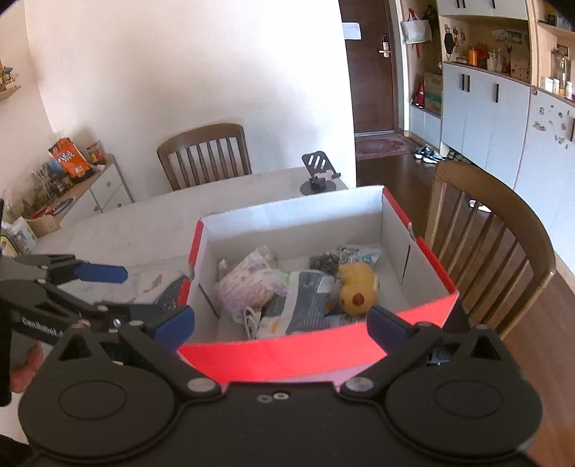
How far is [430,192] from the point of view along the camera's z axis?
5.995 ft

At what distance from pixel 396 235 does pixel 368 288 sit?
104 millimetres

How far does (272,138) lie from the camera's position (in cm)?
126.4

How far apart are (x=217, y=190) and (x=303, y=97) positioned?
78.4 cm

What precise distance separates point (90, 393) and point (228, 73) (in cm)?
130.0

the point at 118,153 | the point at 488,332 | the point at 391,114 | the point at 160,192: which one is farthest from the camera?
the point at 391,114

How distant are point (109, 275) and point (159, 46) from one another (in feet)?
3.966

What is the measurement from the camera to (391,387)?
5.5 cm

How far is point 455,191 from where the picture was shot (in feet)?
5.828

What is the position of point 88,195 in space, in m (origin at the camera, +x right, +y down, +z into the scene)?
(-0.857, -0.219, 0.944)

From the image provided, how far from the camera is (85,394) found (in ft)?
0.142

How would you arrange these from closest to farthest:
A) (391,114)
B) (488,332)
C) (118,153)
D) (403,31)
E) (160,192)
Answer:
(488,332), (118,153), (160,192), (403,31), (391,114)

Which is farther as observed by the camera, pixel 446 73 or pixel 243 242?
pixel 446 73

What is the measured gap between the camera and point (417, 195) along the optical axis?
5.970 feet

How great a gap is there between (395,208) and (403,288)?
112 millimetres

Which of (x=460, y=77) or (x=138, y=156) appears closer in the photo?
(x=138, y=156)

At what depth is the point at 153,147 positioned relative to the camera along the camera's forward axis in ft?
3.944

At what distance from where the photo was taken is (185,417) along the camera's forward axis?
4.6 cm

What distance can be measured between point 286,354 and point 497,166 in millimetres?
2109

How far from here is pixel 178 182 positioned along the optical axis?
128.3 cm

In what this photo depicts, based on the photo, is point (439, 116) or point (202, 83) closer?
point (202, 83)

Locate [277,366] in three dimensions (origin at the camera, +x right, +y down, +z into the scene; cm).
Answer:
(-0.5, 12.4, 25.4)

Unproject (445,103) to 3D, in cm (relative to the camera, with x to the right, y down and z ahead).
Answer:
(144.9, -126.4, 181.3)
